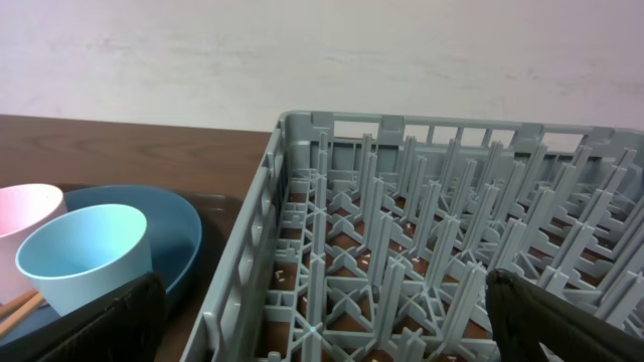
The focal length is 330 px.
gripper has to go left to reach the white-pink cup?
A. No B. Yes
B
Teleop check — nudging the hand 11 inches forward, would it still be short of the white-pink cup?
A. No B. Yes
A
